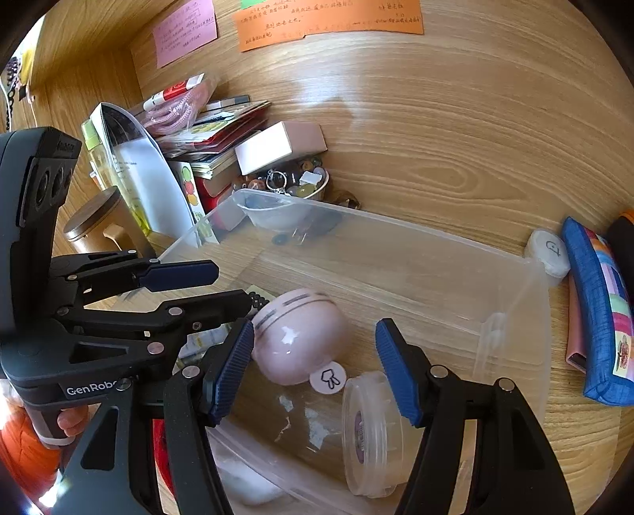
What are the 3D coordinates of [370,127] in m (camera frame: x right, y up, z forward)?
(0.060, 0.144, 0.227)

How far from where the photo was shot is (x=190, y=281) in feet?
0.50

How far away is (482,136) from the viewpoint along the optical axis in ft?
0.57

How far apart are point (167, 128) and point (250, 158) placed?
113mm

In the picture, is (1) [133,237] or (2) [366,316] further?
(1) [133,237]

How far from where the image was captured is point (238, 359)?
0.301ft

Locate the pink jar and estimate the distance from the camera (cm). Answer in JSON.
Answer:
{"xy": [295, 337], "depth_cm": 12.1}

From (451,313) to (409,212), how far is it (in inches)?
5.58

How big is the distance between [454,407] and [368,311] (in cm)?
14.1

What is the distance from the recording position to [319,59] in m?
0.19

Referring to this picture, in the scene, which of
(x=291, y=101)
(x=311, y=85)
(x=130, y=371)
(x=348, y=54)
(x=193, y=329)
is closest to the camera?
(x=130, y=371)

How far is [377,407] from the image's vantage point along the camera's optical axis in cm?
8.3

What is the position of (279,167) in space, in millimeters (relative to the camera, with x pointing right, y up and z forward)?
(-37, 102, 245)

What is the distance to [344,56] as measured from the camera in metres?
0.18

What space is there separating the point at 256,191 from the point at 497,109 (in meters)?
0.25

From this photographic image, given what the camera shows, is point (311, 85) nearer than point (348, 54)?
No

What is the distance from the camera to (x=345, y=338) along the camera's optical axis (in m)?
0.14

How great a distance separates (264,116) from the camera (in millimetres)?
261
